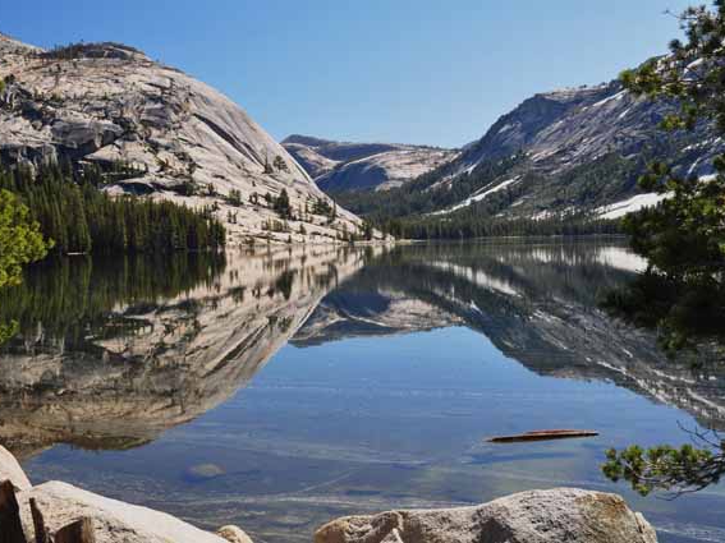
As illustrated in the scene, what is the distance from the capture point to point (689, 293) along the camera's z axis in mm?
9629

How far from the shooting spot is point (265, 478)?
16.9m

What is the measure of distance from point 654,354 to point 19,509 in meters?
29.9

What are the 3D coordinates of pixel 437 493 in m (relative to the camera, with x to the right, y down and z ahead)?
(1.76, 5.20, 15.53)

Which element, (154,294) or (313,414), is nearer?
(313,414)

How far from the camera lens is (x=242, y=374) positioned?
1182 inches

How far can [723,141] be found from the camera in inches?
433

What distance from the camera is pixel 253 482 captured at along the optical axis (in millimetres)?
16620

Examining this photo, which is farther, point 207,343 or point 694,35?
point 207,343

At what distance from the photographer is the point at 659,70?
37.3ft

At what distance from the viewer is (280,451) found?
19190 mm

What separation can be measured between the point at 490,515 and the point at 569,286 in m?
56.5

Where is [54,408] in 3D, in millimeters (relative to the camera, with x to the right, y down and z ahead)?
(-10777, 4784, 22957)

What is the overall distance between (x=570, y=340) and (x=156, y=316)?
28168 mm

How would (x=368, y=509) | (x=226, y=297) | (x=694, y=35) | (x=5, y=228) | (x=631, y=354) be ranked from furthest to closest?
(x=226, y=297), (x=631, y=354), (x=5, y=228), (x=368, y=509), (x=694, y=35)

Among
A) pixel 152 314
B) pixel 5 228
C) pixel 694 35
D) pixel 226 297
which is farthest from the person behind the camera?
pixel 226 297

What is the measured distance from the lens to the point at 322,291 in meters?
65.2

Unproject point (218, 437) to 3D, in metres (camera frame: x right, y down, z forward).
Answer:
(-4.47, 5.14, 20.40)

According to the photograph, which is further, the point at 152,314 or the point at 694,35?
the point at 152,314

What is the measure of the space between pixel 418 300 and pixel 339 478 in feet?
134

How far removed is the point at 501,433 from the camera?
808 inches

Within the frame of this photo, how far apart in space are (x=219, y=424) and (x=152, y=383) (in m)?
6.54

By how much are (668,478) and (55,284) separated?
68.9 metres
